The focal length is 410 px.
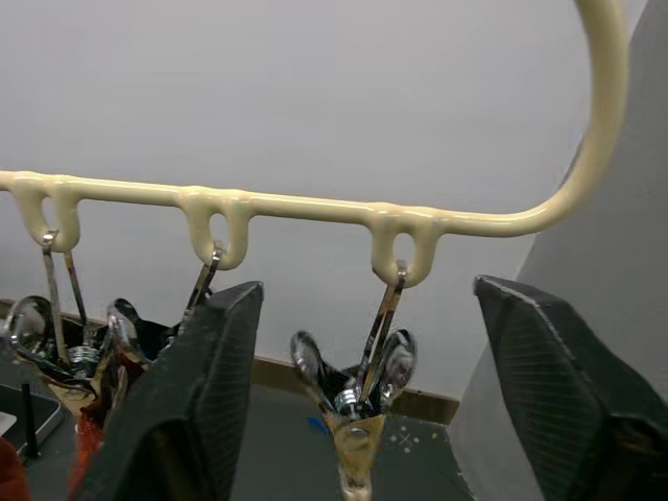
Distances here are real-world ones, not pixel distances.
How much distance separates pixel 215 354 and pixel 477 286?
2.71 inches

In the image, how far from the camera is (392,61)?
2.299ft

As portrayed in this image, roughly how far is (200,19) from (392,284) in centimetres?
75.2

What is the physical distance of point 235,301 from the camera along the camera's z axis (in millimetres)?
85

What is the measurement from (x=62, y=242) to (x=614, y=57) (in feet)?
0.594

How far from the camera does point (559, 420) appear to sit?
0.069 metres

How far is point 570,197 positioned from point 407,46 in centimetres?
66.3

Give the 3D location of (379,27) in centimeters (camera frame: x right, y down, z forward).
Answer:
(7.6, -36.6, 68.0)

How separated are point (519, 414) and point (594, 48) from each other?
0.271ft

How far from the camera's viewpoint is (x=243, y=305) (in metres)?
0.088

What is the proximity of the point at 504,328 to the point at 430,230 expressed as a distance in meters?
0.043

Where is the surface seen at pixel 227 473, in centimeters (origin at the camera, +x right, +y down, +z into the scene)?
(-1.9, 4.2, 7.3)

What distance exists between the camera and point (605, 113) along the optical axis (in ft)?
0.318

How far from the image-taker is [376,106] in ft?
2.412

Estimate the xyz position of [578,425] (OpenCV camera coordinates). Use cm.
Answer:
(4.0, 2.9, 6.5)

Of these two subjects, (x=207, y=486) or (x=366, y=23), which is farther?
(x=366, y=23)

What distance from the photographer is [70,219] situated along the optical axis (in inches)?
5.76

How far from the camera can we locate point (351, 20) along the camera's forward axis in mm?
681

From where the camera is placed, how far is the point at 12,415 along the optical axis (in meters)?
0.855
